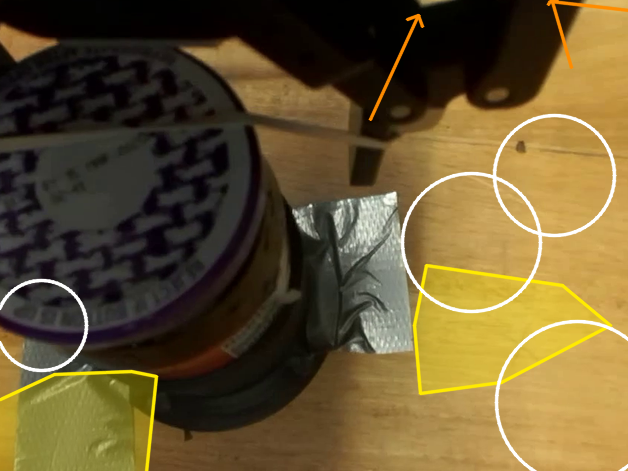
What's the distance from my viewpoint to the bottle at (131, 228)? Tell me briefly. The camera is 10.4 centimeters from the bottle at (131, 228).
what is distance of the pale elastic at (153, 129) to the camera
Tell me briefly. Roughly 11.1 centimeters from the viewpoint.
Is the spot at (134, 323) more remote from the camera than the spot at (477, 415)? No
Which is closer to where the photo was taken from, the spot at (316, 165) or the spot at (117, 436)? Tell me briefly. The closer one is the spot at (117, 436).
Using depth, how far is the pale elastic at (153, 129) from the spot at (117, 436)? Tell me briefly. I'd say 15.6 centimeters.
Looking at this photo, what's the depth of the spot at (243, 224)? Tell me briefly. Roughly 10.5 centimeters.
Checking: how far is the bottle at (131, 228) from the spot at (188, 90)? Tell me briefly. It comes to 3.2 centimeters.
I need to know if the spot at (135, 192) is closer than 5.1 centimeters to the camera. No
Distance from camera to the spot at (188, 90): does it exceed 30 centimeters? No
